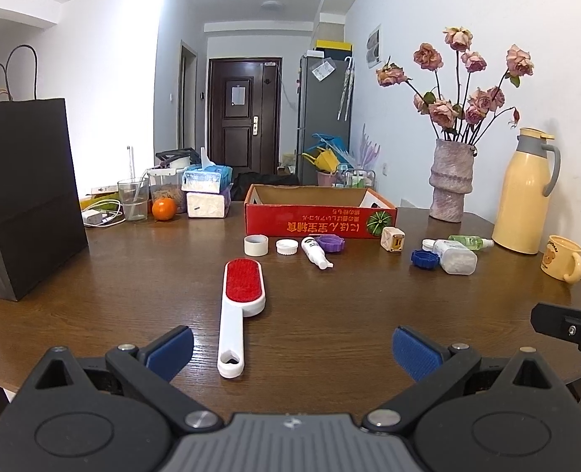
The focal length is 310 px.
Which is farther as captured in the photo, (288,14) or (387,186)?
(288,14)

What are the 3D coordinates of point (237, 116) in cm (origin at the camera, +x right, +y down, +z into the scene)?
(-84.3, -191.9, 469.7)

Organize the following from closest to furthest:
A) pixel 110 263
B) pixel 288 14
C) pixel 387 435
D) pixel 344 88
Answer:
pixel 387 435, pixel 110 263, pixel 344 88, pixel 288 14

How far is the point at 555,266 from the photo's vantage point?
0.494 metres

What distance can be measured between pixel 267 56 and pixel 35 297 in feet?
16.233

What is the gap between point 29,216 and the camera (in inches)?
15.62

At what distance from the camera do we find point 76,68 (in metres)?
2.335

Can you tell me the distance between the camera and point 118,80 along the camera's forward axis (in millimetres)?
2448

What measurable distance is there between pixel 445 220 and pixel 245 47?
4.667 meters

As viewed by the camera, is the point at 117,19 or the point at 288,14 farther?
the point at 288,14

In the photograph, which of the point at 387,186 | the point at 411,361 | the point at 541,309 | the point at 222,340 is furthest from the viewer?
the point at 387,186

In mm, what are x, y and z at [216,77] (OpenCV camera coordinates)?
(-1178, -2548, 4452)

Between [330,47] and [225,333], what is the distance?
3.525 meters

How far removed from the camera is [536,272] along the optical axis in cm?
52.6

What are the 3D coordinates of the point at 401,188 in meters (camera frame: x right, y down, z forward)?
(0.695, -0.303, 1.876)

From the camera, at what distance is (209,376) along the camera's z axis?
0.282 m

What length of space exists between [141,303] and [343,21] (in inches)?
163.19

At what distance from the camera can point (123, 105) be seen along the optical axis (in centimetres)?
254.5

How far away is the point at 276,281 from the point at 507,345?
1.149 feet

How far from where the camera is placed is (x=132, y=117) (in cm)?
260.0

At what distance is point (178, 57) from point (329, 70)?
5.777 ft

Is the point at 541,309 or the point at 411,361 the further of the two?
the point at 541,309

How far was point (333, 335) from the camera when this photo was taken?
0.353m
